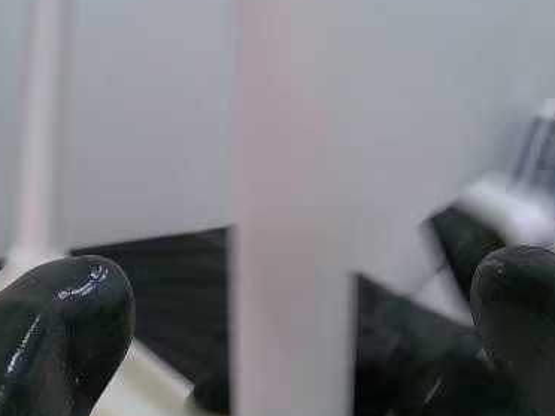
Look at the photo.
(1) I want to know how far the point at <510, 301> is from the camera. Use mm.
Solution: 93 mm
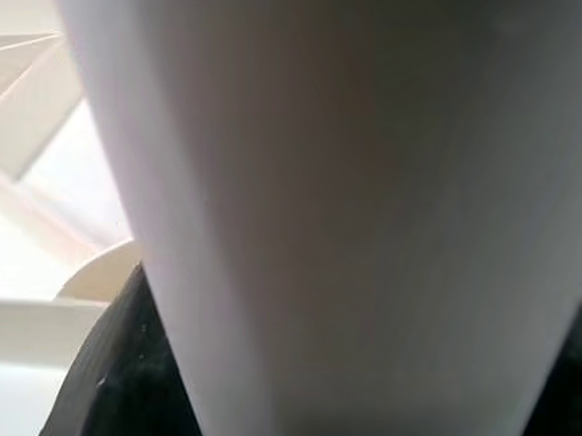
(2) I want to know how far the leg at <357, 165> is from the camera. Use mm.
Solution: 47 mm
